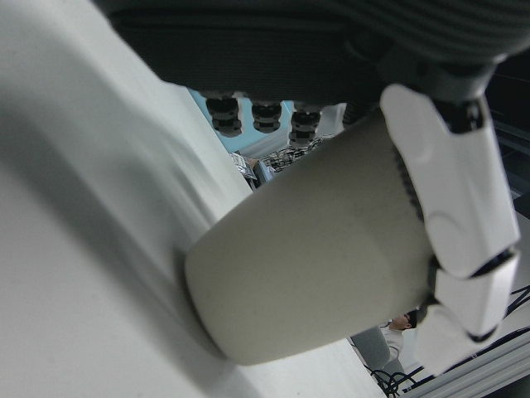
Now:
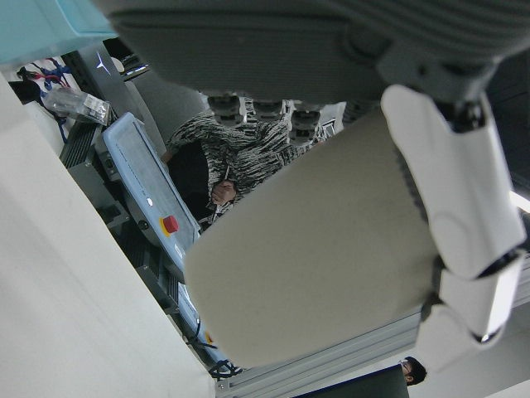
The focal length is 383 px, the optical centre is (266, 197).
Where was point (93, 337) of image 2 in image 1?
[349, 375]
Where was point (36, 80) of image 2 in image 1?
hidden
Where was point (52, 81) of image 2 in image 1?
hidden
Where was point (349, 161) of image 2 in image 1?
moved
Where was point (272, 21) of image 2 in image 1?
on the gripper
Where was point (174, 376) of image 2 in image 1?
out of view
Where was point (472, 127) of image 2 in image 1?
on the gripper
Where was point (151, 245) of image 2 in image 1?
hidden
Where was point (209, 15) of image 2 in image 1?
on the gripper
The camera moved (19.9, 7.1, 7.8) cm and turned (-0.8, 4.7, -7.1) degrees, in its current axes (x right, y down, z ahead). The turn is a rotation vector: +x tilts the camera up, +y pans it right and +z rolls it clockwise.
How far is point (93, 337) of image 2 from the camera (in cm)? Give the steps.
Match in image 1: (349, 375)
Lens distortion: small
With the camera's turn undone = (349, 375) rotated by (0.8, -4.7, 7.1) degrees = (295, 373)
Disparity in x = 295 - 93 = 202 px
Pixels from centre = 295 - 266 = 29 px
Depth = (focal length * move right - pixels from centre * move ahead) / disparity = (383 * 19.9 - 29 * 7.8) / 202 = (7621.7 - 226.2) / 202 = 7395.5 / 202 = 36.6 cm
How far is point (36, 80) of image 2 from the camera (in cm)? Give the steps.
Match in image 1: hidden, so can't triangulate
Depth: about 62.4 cm
